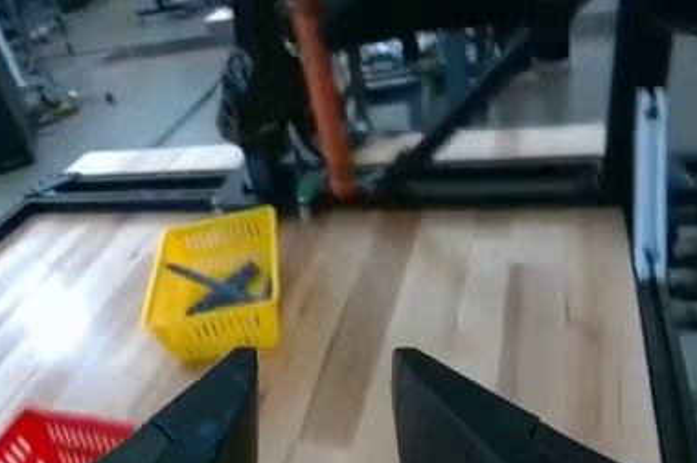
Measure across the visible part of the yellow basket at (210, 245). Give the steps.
True span ≈ 12.2 cm
Edge pixels: (150, 288), (278, 282)
Span in the image = √((278 - 150)² + (288 - 282)²) = 128 px
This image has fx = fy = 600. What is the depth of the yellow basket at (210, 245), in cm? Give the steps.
Depth = focal length · true span / span in the image = 600 · 12.2 / 128 = 57.2 cm
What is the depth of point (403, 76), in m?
2.820
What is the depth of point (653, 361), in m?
0.405
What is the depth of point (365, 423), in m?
0.419
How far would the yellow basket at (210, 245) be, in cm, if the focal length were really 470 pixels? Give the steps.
Depth = focal length · true span / span in the image = 470 · 12.2 / 128 = 44.8 cm
